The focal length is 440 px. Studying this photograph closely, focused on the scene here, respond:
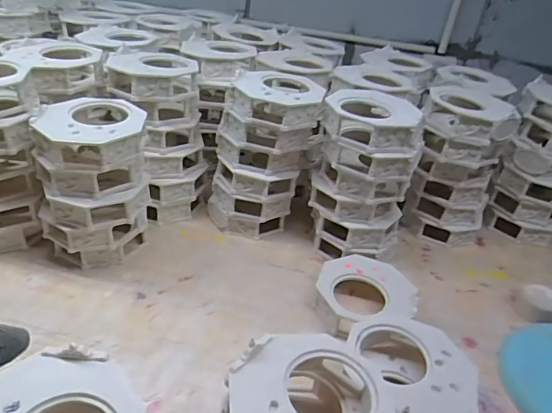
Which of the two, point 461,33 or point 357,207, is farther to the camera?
point 461,33

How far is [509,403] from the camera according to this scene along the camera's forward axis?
465mm

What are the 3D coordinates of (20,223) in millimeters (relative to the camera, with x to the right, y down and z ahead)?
(-321, 21, 558)

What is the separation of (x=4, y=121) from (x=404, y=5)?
3.374ft

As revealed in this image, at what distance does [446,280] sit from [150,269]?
407mm

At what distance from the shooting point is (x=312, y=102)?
54.8 centimetres

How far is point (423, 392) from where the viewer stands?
38.3 centimetres

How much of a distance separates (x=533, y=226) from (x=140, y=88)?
640mm

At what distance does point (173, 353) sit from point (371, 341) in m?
0.215

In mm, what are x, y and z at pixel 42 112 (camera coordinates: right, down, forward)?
(-265, -107, 502)

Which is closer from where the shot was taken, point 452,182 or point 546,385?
point 546,385

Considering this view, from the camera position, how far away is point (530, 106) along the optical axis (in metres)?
0.675

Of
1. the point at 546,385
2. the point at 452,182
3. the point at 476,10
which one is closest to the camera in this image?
the point at 546,385

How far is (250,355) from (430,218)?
0.450 metres

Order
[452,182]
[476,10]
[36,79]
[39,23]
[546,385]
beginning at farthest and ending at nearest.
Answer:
[476,10]
[39,23]
[452,182]
[36,79]
[546,385]

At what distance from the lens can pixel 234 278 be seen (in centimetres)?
56.7

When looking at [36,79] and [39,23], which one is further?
[39,23]

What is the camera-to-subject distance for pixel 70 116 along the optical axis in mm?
508

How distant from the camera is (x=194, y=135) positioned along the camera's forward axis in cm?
64.8

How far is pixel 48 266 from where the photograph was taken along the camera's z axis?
0.561m

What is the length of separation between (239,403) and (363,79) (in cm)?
50.2

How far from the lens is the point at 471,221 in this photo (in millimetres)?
682

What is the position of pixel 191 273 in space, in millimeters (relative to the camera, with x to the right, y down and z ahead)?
(-108, 86, 566)
